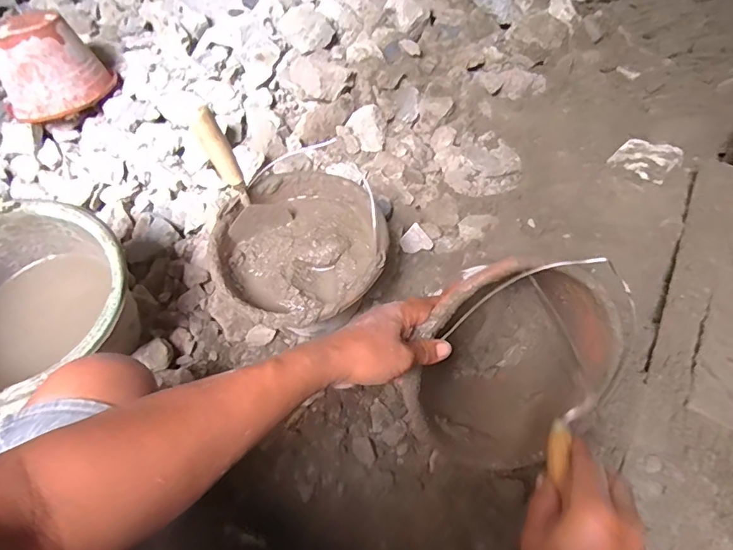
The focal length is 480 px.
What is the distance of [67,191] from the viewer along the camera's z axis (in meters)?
1.03

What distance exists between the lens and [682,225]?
783mm

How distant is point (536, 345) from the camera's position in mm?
664

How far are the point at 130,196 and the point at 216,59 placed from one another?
0.45 metres

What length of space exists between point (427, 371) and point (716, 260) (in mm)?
469

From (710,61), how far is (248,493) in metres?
1.34

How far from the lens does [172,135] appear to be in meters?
1.06

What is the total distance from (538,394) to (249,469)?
0.40 metres

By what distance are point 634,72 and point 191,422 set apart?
4.128 feet

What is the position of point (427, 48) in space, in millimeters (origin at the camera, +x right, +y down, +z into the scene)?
(157, -584, 1226)

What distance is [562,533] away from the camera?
0.34 m

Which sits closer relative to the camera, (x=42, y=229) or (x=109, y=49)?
(x=42, y=229)

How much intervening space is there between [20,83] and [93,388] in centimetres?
90.0

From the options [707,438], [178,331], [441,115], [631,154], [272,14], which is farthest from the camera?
[272,14]

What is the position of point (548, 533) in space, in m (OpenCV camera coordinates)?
(0.135, 0.191, 0.352)

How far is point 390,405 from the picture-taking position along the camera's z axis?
2.247 feet

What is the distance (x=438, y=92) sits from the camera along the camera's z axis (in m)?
1.07

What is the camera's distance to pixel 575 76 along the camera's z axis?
1143 millimetres

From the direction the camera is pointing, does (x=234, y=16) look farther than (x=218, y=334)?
Yes

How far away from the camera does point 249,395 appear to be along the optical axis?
0.38m

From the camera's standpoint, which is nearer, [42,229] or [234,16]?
[42,229]

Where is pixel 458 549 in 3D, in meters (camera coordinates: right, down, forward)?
(0.115, 0.342, 0.592)

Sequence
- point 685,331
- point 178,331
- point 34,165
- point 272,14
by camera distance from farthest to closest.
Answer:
point 272,14
point 34,165
point 178,331
point 685,331
